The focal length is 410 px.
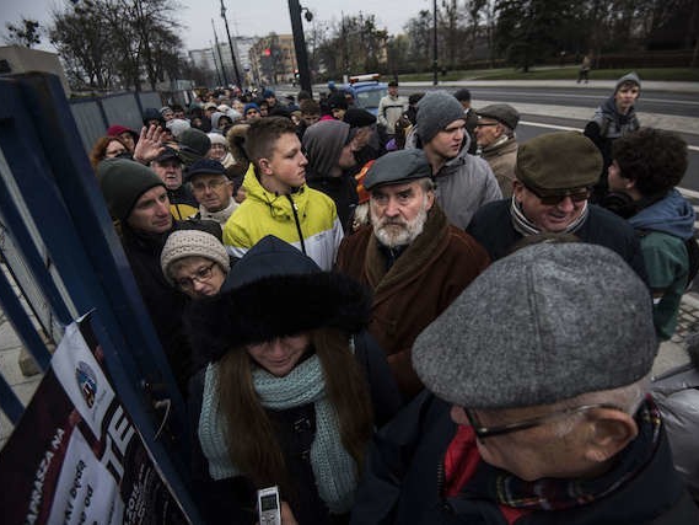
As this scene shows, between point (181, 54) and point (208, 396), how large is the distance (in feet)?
162

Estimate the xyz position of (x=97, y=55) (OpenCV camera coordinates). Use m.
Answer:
(-13.29, -10.91, 21.92)

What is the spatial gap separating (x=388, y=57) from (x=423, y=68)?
6534 mm

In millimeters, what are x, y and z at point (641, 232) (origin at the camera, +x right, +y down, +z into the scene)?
(1687, -170, 2319)

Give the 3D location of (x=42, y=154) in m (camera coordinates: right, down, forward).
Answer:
(-0.83, -0.29, 1.12)

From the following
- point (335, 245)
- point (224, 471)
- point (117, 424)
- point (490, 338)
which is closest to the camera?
point (490, 338)

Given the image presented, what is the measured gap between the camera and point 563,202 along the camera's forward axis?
2.12 meters

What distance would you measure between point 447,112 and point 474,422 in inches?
102

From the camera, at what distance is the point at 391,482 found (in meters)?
1.48

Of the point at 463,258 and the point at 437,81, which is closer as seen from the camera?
the point at 463,258

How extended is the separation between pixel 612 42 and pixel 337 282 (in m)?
48.0

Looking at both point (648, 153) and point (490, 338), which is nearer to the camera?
point (490, 338)

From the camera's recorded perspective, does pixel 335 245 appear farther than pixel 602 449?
Yes

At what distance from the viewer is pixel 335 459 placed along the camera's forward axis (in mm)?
1700

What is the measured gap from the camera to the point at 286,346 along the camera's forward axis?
169 cm

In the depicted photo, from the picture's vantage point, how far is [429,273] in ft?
7.13

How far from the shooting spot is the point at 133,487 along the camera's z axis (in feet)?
3.77

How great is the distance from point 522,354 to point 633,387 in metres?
0.31

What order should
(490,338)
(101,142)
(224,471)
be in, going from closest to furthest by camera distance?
(490,338), (224,471), (101,142)

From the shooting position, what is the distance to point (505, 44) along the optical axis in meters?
42.3

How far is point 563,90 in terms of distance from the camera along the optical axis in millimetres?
24116

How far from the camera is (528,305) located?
87cm

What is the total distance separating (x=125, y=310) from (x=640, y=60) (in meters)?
40.0
